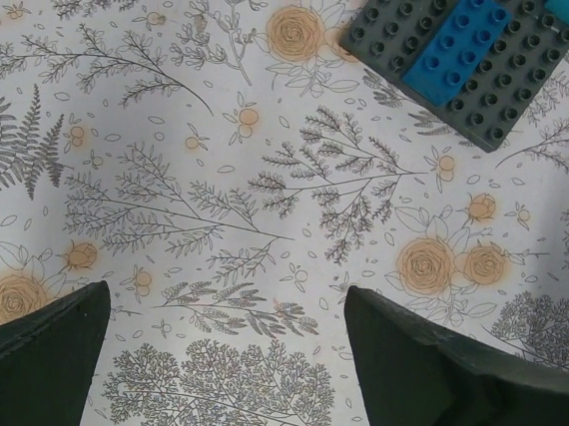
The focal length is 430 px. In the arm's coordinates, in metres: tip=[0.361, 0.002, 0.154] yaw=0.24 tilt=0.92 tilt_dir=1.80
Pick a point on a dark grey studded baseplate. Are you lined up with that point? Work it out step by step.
Dark grey studded baseplate: pixel (490, 100)
Spot straight below the gripper: (224, 281)
Gap right in the image ≈ 0.177 m
Gap up in the image ≈ 0.122 m
Image right, in the arm's axes = (cos(yaw), sin(yaw)) = (cos(0.24), sin(0.24)) = (0.971, 0.238)
Image up, in the arm's axes = (-sin(yaw), cos(yaw)) = (-0.238, 0.971)
Move = gap right × image right + gap up × image up = 0.177 × (0.971, 0.238) + 0.122 × (-0.238, 0.971) = (0.143, 0.161) m
Target = tip + move = (0.361, 0.002) + (0.143, 0.161) = (0.504, 0.163) m
Length of the move = √(0.143² + 0.161²) = 0.215 m
Lined up (within 0.02 m)? 0.215 ≥ 0.02, so no
